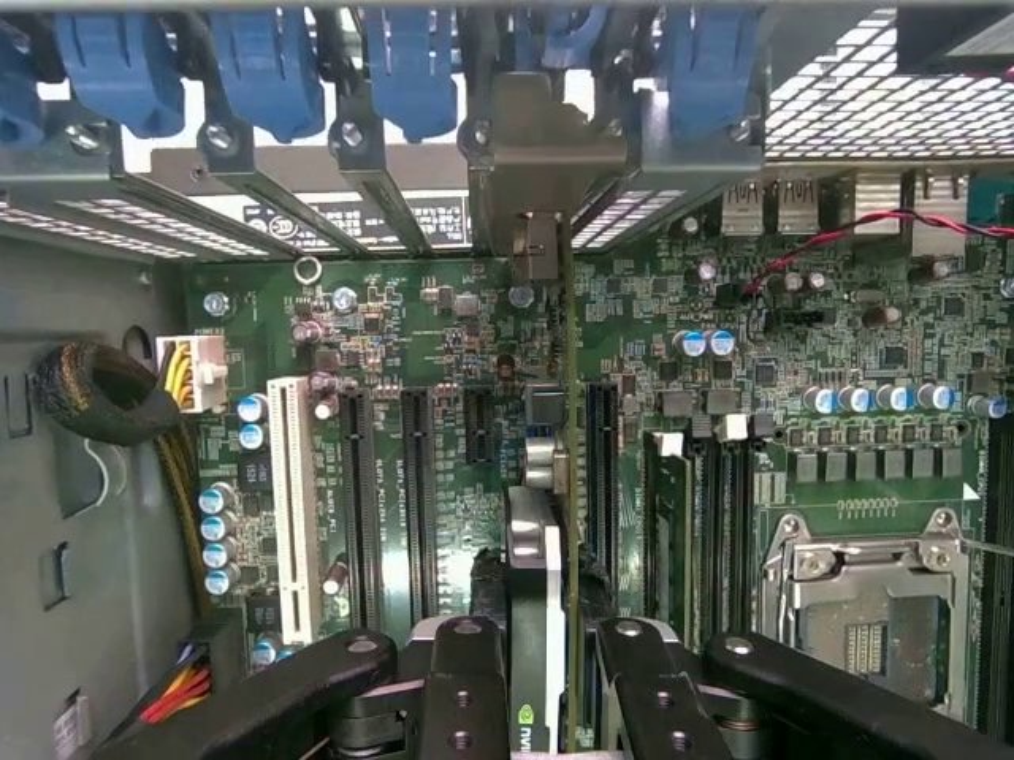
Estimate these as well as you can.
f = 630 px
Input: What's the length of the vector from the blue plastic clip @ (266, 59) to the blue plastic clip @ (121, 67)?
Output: 2.0 cm
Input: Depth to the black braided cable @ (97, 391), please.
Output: 14.6 cm
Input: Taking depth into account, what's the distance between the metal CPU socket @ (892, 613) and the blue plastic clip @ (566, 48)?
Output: 22.5 cm
